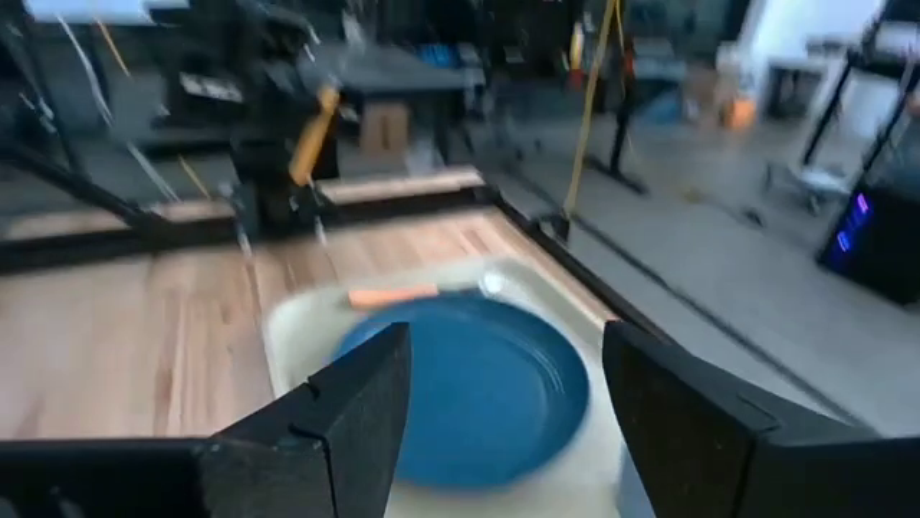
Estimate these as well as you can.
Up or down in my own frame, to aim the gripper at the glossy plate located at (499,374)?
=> Down.
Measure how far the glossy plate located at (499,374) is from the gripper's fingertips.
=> About 39.4 centimeters.
